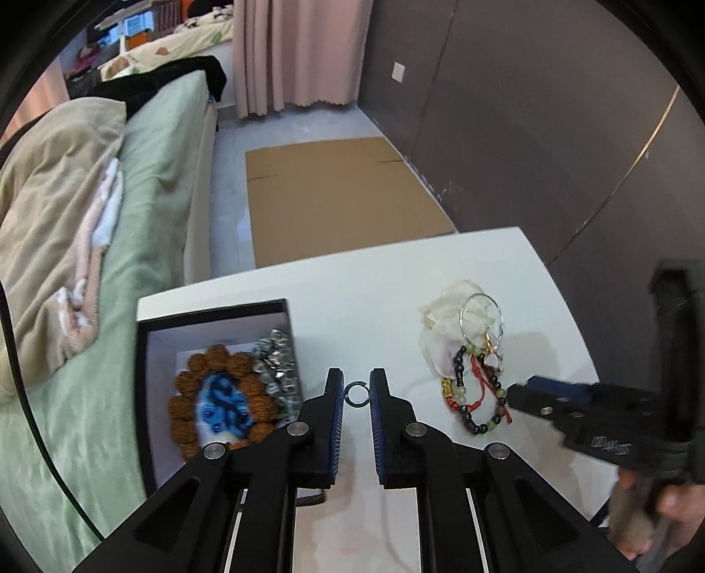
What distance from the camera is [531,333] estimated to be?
0.225 m

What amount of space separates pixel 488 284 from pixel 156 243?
0.398m

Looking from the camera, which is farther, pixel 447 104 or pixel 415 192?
pixel 415 192

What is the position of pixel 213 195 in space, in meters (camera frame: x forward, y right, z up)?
(0.851, -0.523, 0.412)

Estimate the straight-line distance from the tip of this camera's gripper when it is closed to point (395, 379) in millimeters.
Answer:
74

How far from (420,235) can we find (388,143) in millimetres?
601

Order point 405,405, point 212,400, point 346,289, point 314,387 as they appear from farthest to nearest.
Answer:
point 346,289 > point 314,387 > point 212,400 > point 405,405

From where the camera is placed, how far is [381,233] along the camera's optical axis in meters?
0.834

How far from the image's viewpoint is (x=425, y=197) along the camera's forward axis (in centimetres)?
94.6

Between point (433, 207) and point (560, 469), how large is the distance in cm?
92.4

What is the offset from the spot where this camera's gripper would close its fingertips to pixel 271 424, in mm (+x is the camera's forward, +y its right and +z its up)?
(20, -51, -38)

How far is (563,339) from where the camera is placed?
225 mm

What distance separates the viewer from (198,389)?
0.524 ft

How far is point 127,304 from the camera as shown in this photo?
20.2 cm

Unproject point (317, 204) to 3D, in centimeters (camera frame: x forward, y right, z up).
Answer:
(86.8, -12.7, 34.4)

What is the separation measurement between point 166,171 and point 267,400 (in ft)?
1.421

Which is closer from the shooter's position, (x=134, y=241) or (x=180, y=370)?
(x=180, y=370)

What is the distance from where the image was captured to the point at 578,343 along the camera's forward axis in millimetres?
224

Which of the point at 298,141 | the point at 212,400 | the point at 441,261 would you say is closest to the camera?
the point at 212,400

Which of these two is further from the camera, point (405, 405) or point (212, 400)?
point (212, 400)

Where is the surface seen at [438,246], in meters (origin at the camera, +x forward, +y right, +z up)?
(0.258, 0.083, 0.060)

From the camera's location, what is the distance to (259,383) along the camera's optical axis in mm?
160

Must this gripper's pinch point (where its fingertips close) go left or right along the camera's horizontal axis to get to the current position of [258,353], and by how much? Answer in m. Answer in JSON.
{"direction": "left", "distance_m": 0.063}

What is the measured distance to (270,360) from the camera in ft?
0.545

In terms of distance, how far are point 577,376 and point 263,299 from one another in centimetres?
32.0

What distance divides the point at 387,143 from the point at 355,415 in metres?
1.270

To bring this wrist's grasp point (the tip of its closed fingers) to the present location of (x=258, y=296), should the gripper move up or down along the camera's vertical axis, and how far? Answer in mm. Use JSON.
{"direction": "up", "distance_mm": 43}
